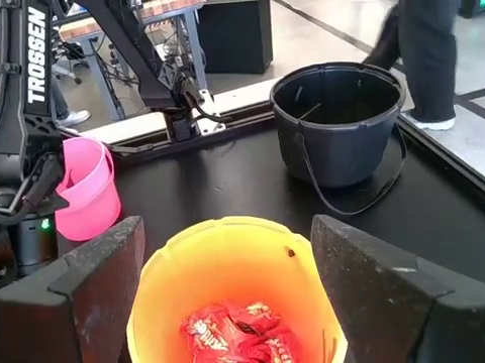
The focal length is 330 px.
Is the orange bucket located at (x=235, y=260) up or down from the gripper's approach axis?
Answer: It's down in the gripper's frame.
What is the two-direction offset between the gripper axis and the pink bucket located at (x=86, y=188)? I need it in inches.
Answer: It's 6.5 in to the left and 4.7 in down.
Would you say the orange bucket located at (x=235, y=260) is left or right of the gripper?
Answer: Hmm, right.
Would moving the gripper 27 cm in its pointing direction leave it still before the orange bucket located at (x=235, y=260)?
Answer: no
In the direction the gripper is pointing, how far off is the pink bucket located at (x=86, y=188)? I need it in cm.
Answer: 33.2 cm more.
